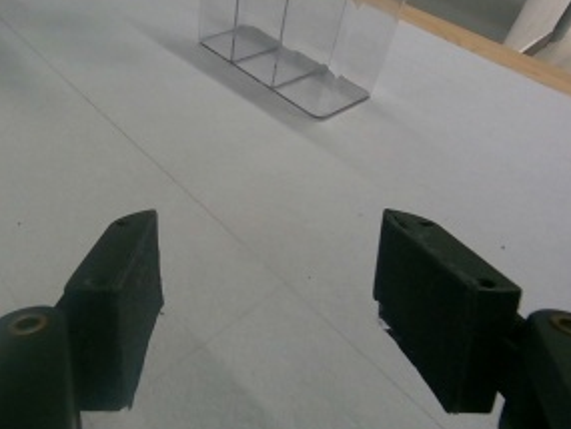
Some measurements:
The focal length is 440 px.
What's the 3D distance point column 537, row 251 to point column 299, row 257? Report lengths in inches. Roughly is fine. 5
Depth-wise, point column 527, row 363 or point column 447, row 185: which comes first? point column 527, row 363
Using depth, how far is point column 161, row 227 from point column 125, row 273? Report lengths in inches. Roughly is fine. 5
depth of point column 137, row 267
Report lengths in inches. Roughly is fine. 3
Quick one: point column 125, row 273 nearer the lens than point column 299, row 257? yes
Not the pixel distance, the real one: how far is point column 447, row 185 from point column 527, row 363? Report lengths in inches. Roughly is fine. 8
